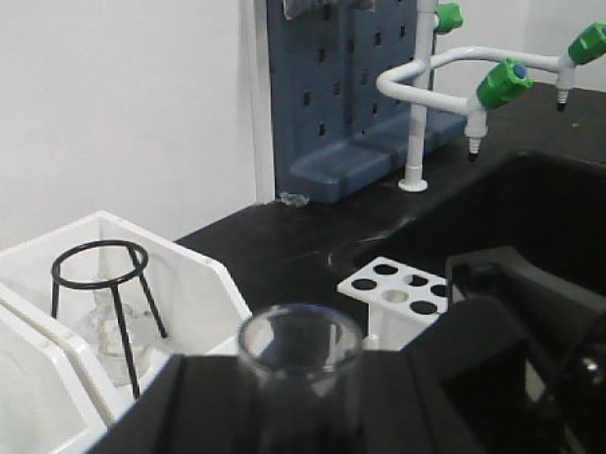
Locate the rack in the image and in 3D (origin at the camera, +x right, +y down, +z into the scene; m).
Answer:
[401, 288], at (0.088, 0.055, 0.589)

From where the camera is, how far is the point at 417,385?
110 mm

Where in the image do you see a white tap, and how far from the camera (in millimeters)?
(425, 71), 936 millimeters

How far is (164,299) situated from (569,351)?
517 millimetres

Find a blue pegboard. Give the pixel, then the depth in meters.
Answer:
(345, 86), 1.027 meters

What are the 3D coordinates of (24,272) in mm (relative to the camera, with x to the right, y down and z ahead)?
(-270, 44, 638)

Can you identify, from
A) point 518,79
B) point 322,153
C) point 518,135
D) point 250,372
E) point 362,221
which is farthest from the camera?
point 518,135

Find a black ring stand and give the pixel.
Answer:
[124,328]

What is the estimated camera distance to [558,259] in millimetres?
1155

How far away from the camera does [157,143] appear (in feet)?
2.682

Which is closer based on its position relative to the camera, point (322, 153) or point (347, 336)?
point (347, 336)

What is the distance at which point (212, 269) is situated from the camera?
600mm

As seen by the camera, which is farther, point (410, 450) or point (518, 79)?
point (518, 79)

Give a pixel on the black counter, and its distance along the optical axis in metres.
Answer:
(284, 239), 0.884 metres

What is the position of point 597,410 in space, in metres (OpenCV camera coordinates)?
(0.080, 0.050, 0.181)

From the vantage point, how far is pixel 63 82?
0.700 meters

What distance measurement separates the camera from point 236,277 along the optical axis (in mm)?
799

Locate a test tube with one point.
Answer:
[300, 451]

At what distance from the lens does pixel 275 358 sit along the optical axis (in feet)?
0.323

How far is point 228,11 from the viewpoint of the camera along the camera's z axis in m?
0.846

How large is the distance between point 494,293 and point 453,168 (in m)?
0.863

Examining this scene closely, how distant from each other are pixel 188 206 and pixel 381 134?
0.374 meters

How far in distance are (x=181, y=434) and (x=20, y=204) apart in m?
0.668
